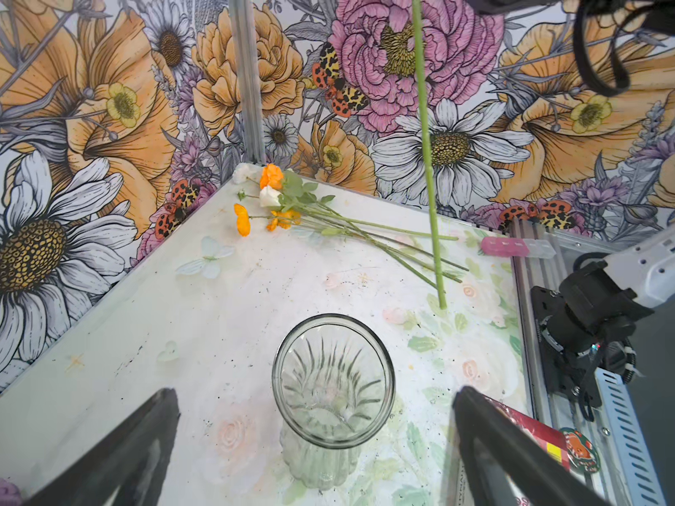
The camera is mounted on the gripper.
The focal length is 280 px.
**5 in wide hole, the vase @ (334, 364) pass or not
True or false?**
True

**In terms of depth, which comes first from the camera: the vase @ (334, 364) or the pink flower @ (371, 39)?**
The vase

